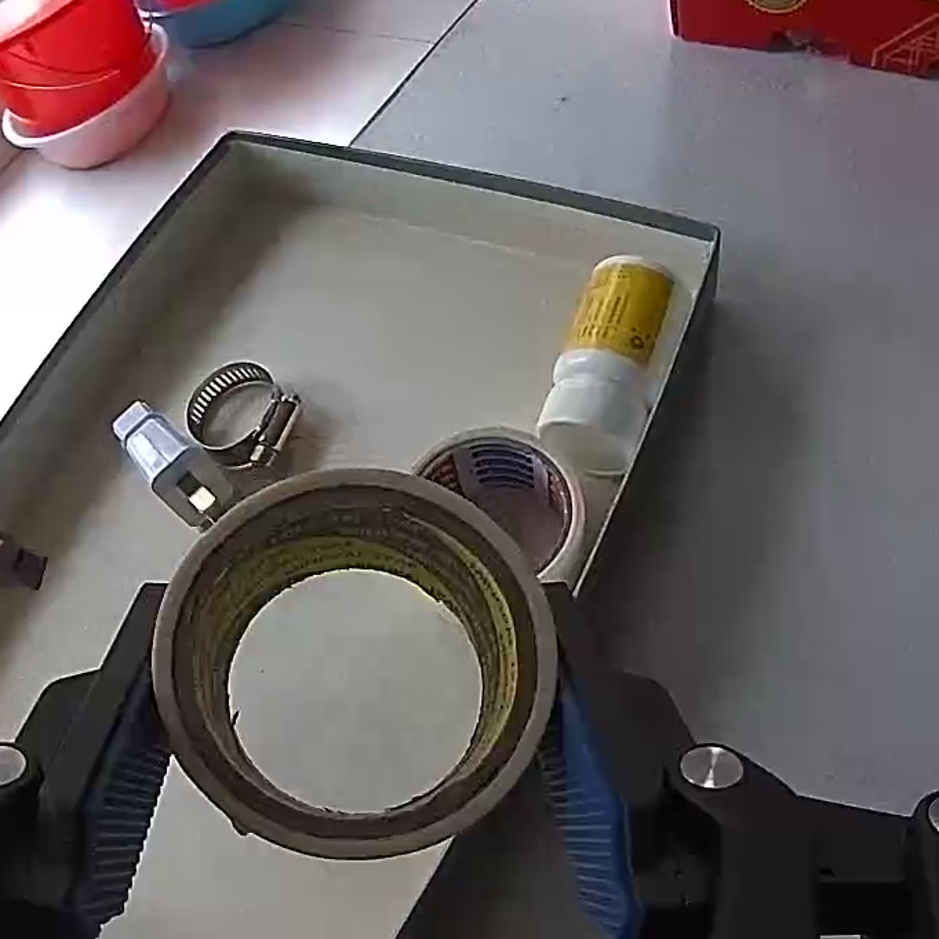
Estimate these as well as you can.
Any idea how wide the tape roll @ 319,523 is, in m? 0.05
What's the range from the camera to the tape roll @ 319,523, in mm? 110
